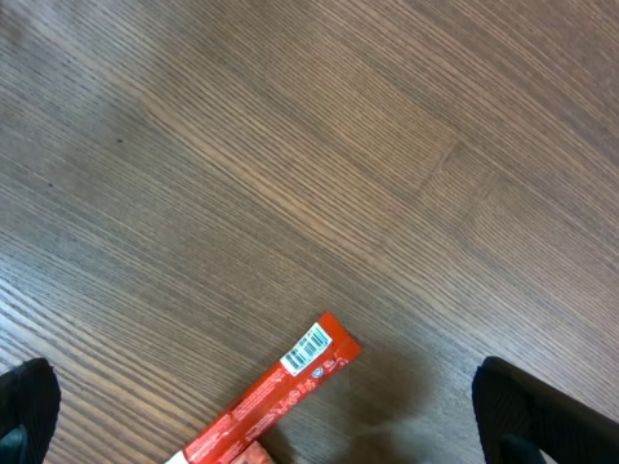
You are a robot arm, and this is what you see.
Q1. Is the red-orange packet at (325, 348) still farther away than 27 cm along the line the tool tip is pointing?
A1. No

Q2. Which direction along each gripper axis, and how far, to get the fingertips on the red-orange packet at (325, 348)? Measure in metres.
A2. Right 0.035 m, then down 0.104 m, then forward 0.129 m

